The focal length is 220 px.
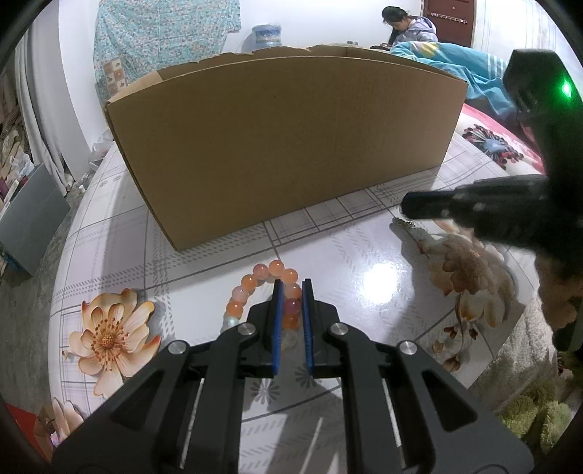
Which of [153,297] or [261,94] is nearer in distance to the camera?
[261,94]

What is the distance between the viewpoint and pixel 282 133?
11.8 centimetres

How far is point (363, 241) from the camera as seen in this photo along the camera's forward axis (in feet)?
0.514

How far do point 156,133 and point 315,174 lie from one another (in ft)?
0.349

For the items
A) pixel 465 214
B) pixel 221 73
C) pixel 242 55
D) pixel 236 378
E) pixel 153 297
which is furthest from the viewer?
pixel 242 55

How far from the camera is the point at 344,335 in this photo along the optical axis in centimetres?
7.5

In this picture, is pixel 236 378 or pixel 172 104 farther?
pixel 172 104

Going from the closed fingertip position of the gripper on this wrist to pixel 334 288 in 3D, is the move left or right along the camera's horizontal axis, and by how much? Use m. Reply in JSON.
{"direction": "right", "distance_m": 0.026}

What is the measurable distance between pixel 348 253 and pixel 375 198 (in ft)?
0.217

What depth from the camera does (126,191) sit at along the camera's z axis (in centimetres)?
20.3

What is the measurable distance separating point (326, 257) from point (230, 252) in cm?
6.6

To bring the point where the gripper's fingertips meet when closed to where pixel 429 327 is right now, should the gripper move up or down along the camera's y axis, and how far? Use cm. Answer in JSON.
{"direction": "down", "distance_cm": 2.4}

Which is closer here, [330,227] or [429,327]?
[429,327]

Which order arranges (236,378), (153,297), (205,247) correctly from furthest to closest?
(205,247)
(153,297)
(236,378)

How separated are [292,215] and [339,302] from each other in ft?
0.253

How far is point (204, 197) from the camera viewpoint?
0.129 m

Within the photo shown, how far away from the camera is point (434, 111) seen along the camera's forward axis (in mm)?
150

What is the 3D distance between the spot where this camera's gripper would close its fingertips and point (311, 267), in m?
0.022

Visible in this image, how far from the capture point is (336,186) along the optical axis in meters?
0.174

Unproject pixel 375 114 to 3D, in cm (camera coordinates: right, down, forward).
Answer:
(5.7, -8.2, 13.2)

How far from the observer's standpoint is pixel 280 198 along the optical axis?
0.157 metres

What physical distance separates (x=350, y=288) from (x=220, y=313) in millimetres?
81

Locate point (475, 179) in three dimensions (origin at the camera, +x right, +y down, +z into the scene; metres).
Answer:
(0.228, -0.067, 0.205)

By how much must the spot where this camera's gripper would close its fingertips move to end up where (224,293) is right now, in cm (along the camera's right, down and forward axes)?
(-4.2, 0.3, 0.1)

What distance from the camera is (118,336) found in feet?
0.342

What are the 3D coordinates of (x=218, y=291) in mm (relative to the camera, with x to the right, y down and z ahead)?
(-47, 37, 133)

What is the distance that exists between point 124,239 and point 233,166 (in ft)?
0.432
